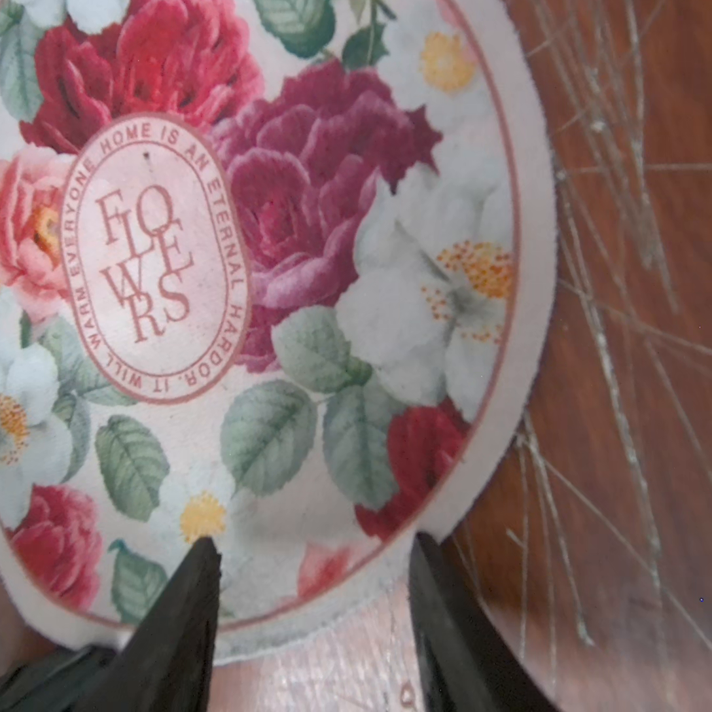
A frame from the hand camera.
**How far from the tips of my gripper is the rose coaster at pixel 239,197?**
Approx. 7.9 centimetres

